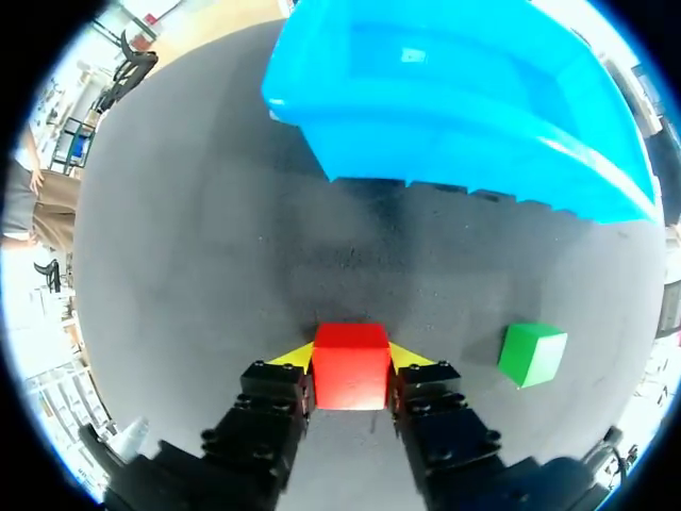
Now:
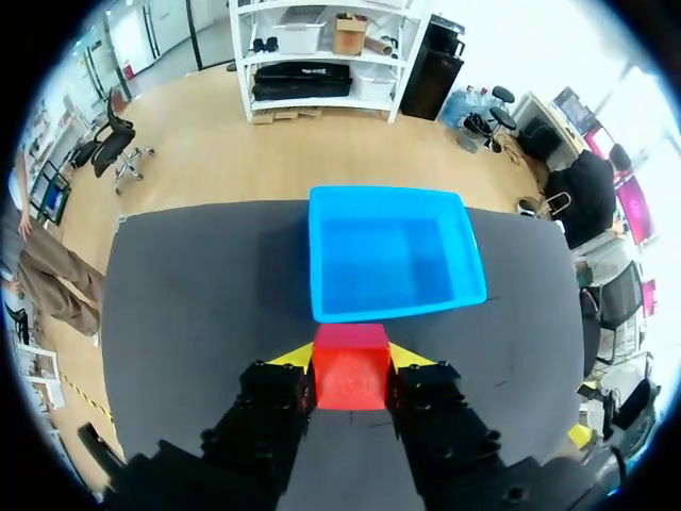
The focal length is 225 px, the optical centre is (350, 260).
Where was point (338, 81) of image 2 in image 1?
out of view
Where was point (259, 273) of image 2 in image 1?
[223, 101]
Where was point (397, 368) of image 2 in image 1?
on the gripper
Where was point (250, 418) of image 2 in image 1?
on the gripper
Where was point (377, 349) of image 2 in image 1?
on the gripper
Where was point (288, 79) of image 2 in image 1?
out of view
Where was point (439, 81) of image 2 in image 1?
out of view
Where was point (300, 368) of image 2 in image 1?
on the gripper
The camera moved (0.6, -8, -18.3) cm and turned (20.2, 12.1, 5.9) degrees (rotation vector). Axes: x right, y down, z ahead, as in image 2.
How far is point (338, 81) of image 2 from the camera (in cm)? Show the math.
Match in image 1: out of view, so can't triangulate
Depth ~ 120.3 cm
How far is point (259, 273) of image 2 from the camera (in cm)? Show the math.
Match in image 1: (223, 101)
Lens distortion: too large to triangulate
Depth ~ 30.3 cm
